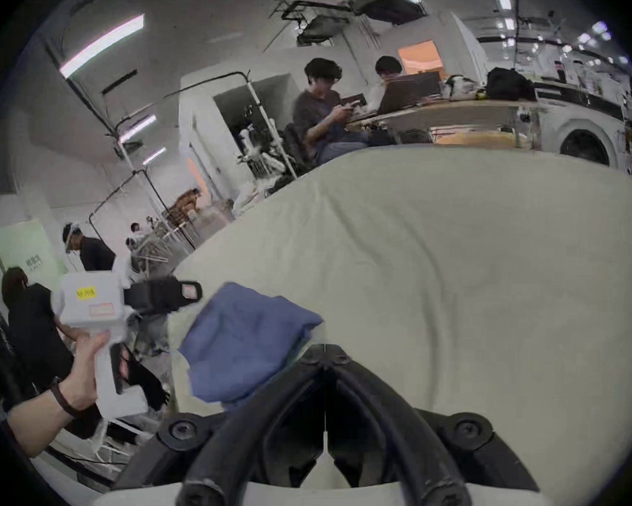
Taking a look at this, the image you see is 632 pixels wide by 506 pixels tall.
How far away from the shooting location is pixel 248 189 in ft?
11.14

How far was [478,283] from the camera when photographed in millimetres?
190

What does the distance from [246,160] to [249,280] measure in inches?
118.32

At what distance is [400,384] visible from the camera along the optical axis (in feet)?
0.49

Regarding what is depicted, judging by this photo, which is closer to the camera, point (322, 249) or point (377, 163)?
point (322, 249)

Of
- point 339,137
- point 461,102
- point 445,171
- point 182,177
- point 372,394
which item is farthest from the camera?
point 182,177

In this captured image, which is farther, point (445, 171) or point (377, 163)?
point (377, 163)

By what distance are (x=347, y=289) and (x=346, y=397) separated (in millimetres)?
207

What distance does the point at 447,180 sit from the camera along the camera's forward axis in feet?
1.37

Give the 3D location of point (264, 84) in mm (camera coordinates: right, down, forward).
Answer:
(-1206, -3827, 3539)

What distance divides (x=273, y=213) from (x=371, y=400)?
64.6 cm

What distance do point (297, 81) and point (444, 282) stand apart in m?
5.30

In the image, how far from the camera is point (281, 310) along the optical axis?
26.1cm

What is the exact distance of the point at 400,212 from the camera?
1.225ft

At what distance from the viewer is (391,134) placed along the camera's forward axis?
115.4 cm

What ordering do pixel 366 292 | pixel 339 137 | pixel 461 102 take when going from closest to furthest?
pixel 366 292 → pixel 461 102 → pixel 339 137

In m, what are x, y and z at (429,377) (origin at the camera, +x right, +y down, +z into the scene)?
(0.101, 0.112, 0.144)

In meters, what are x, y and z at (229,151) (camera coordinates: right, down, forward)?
(-1.701, -1.966, 3.471)

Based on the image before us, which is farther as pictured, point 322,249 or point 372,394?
point 322,249

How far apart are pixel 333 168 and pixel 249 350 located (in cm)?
84.3

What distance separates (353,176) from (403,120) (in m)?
0.58

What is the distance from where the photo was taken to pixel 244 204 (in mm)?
3351

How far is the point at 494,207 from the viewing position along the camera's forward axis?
0.27m
